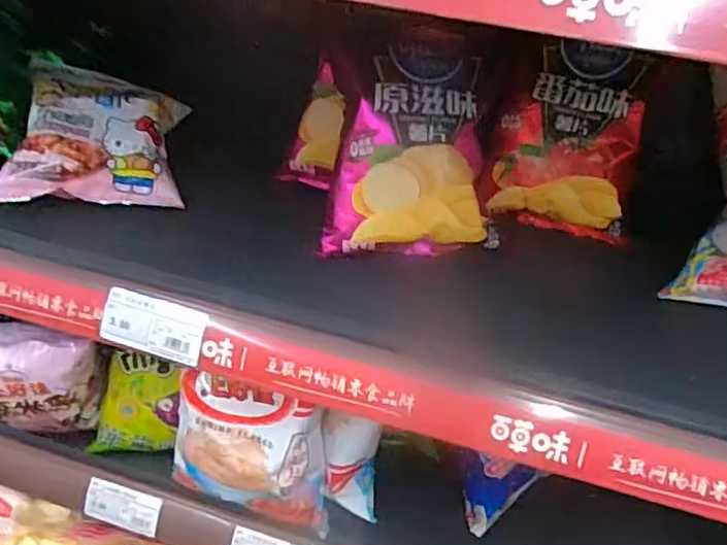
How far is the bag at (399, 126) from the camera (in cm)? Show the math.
Endpoints: (409, 27), (409, 254)
Real size ≈ 17.7 cm
Size in pixels = 254 − 27 = 227 px
Focal length ≈ 630 px
Depth = focal length × real size ÷ size in pixels = 630 × 17.7 ÷ 227 = 49.1 cm
